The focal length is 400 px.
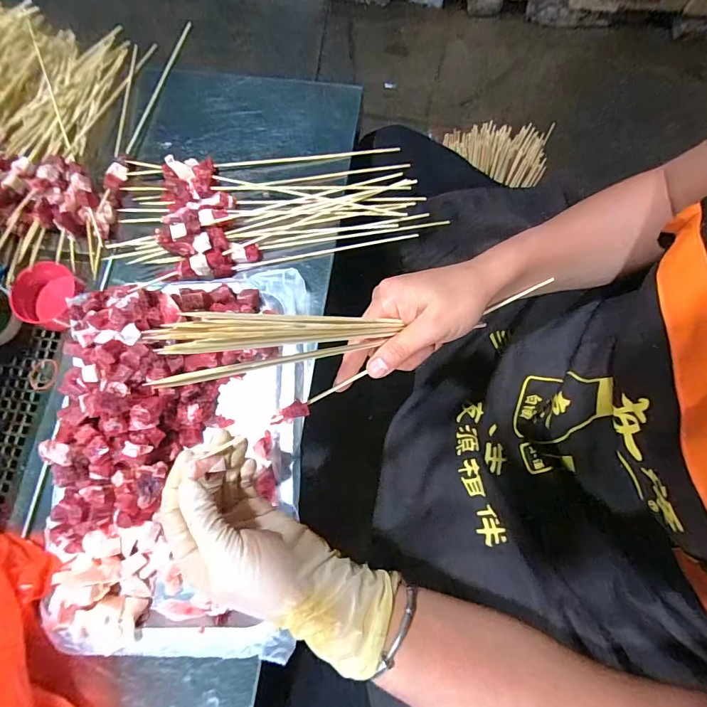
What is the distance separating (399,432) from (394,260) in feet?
0.718

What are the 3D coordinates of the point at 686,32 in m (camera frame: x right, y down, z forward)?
(0.925, -0.893, 1.117)

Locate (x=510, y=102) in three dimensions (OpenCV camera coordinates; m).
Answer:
(0.492, -0.788, 1.260)

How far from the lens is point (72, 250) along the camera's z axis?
0.415 meters

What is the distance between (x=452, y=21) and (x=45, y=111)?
121.0 cm

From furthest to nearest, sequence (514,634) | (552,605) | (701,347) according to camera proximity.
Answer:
1. (552,605)
2. (514,634)
3. (701,347)

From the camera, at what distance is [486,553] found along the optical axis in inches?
15.45

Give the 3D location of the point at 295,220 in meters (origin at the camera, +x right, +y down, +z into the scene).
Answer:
(-0.060, -0.136, 0.413)

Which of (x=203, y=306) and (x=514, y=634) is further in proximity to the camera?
(x=203, y=306)

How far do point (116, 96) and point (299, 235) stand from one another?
284 millimetres

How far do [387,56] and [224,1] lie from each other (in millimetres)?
529

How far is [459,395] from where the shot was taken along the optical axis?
1.659 feet

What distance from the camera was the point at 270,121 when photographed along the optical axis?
0.452 metres

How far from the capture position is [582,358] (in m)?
0.379

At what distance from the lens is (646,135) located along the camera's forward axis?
4.180 feet

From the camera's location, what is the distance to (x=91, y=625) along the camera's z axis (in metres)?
0.322

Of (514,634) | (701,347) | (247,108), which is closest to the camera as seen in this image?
(701,347)

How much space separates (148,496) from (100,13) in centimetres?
175.1

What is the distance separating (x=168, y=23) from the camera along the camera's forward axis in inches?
52.65

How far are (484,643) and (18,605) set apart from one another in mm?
344

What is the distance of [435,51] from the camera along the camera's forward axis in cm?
123.4

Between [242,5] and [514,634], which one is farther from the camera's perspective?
[242,5]

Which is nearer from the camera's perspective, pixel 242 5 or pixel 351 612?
pixel 351 612
